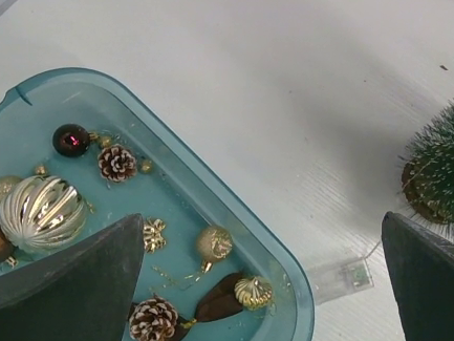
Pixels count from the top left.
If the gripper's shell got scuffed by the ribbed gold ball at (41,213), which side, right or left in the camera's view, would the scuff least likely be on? Right
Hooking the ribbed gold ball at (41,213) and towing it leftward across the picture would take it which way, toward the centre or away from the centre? Away from the centre
